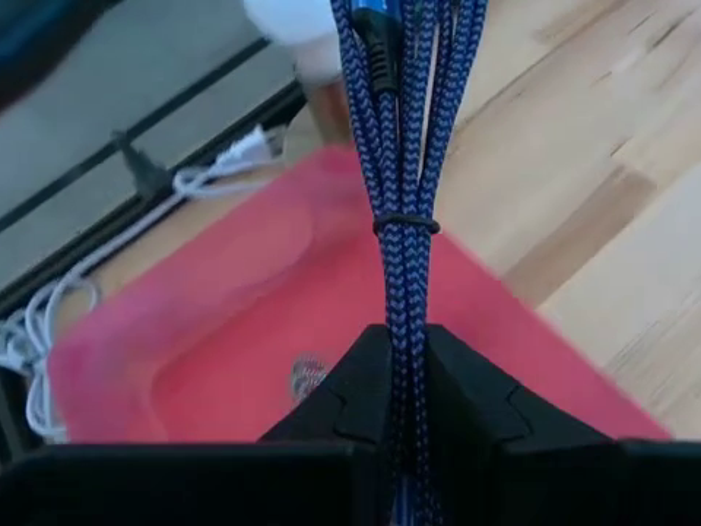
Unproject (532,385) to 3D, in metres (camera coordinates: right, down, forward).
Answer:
(0.093, 0.063, 0.239)

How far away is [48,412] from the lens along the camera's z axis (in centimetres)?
27.2

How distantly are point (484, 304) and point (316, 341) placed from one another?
9.9 centimetres

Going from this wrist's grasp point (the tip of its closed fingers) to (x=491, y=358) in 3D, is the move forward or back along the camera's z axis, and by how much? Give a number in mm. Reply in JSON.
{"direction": "forward", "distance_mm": 141}

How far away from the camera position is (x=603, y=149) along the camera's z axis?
302mm

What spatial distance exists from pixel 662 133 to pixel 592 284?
123 millimetres

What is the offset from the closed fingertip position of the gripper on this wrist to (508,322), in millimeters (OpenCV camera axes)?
(74, 13, 149)

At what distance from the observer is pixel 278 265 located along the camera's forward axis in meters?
0.296

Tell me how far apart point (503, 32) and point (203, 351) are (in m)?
0.333

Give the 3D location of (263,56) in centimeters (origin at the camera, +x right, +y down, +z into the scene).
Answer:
(-8.1, -19.3, 44.4)

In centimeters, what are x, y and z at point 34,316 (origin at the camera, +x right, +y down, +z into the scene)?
(-20.6, 3.5, 31.1)

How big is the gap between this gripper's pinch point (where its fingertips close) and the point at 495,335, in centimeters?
16.3

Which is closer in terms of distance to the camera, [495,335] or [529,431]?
[529,431]

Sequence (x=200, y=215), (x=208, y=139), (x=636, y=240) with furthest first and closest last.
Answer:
(x=208, y=139), (x=200, y=215), (x=636, y=240)

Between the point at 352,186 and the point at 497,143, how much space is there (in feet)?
0.370

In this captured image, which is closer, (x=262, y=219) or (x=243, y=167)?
(x=262, y=219)

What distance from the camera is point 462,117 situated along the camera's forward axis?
0.342 metres

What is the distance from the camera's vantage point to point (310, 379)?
26.0 cm

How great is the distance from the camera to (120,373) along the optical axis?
26.1 centimetres

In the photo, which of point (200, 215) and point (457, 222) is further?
point (200, 215)

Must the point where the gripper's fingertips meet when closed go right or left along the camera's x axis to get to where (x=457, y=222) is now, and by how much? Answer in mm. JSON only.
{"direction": "right", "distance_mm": 55}

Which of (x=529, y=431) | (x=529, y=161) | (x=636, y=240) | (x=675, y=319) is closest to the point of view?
(x=529, y=431)

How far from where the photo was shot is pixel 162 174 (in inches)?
14.32

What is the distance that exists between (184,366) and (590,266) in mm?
245

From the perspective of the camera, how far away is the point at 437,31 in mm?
120

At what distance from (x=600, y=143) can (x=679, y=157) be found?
46 mm

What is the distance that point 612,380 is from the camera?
233mm
